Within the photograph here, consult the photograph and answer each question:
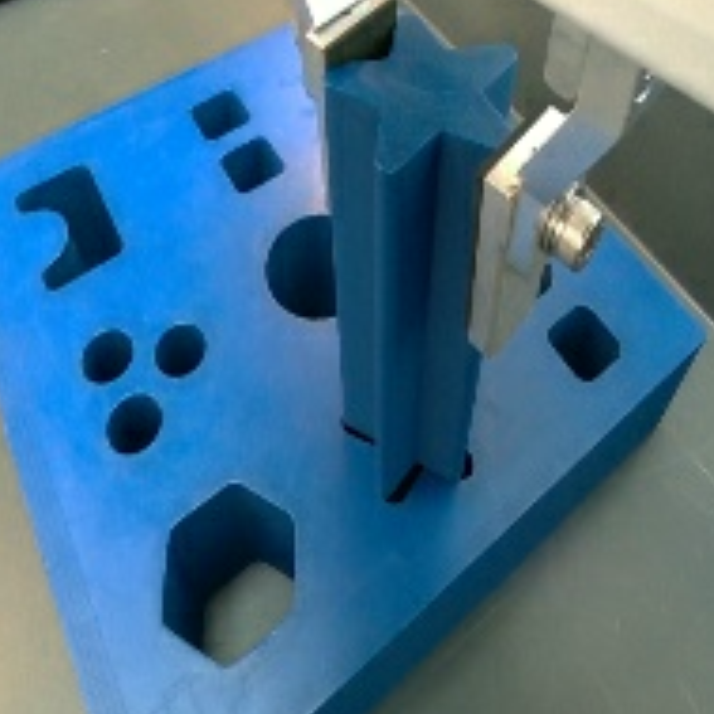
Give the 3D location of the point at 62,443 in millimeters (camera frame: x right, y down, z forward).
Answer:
(-98, 22, 202)

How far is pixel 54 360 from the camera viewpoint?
0.714ft

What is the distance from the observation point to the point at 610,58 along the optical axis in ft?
0.291

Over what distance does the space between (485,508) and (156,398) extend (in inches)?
4.56

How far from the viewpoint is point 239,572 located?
230 millimetres

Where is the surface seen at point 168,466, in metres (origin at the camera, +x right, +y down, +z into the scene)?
(-0.062, 0.027, 0.197)

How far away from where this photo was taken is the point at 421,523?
18.6cm

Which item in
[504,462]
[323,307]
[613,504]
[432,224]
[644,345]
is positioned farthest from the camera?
[323,307]

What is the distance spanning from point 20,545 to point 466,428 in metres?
0.187

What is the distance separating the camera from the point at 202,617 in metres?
0.220

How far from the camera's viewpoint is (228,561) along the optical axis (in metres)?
0.221

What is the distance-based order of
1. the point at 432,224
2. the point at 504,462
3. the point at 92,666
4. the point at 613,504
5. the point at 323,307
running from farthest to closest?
the point at 323,307 → the point at 613,504 → the point at 504,462 → the point at 92,666 → the point at 432,224

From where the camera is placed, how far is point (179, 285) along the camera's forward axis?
0.233m

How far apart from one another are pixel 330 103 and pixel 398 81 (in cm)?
1.4

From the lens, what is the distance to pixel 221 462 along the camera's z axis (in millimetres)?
197

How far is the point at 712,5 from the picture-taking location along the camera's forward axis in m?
0.067

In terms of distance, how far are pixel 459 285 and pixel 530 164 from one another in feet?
0.104

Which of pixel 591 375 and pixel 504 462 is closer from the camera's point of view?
pixel 504 462

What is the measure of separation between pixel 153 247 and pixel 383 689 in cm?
15.6

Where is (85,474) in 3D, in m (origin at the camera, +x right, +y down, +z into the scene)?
(-0.088, 0.029, 0.196)

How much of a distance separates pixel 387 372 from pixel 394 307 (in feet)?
0.054

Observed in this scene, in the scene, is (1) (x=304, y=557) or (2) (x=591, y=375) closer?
(1) (x=304, y=557)
